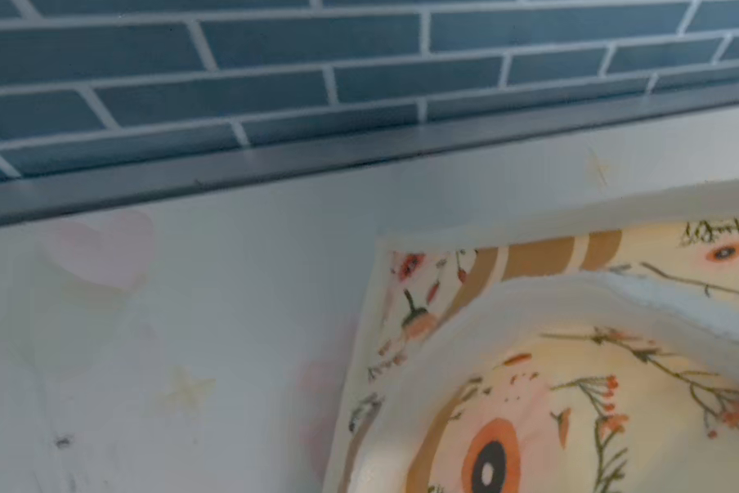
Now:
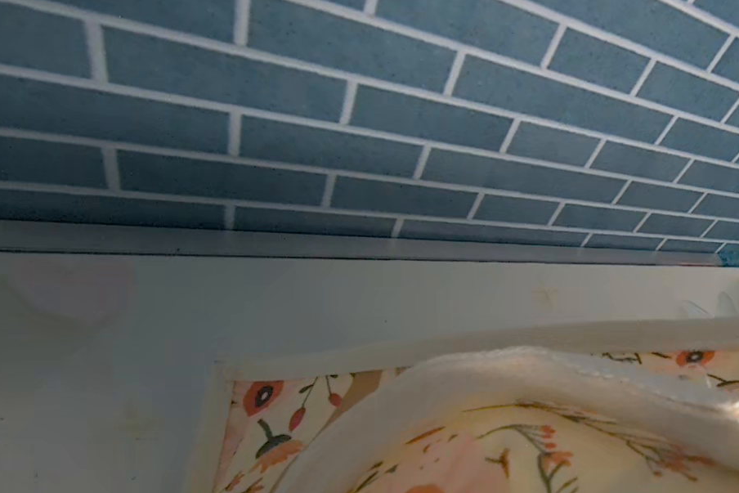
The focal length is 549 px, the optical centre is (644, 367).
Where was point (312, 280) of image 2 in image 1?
[340, 196]
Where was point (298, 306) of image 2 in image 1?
[329, 229]
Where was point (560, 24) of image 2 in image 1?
out of view
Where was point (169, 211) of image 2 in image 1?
[180, 139]
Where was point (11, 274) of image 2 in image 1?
[53, 239]
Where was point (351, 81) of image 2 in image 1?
out of view
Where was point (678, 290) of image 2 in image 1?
out of view
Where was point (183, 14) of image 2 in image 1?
out of view
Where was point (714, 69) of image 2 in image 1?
out of view
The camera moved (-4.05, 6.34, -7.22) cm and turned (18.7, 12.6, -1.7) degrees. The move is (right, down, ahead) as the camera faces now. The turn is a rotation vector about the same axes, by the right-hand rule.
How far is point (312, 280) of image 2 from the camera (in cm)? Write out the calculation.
In image 1: (340, 196)
Lens distortion: small, but non-square pixels can throw off triangulation
Depth ≈ 42.4 cm
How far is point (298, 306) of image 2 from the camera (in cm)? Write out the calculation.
In image 1: (329, 229)
Lens distortion: small, but non-square pixels can throw off triangulation
Depth ≈ 40.7 cm
